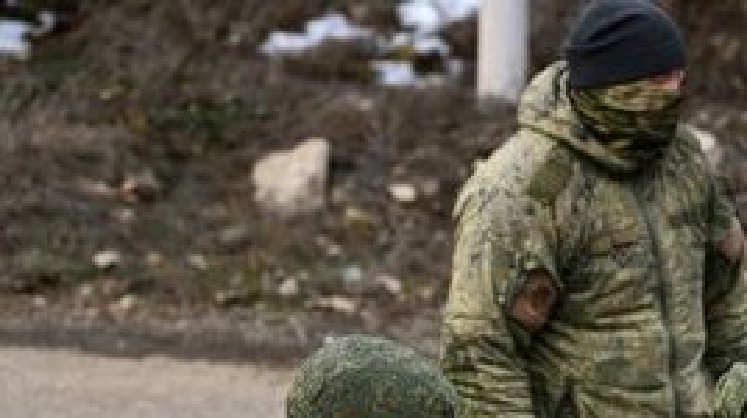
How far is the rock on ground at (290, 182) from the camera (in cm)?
1953.1
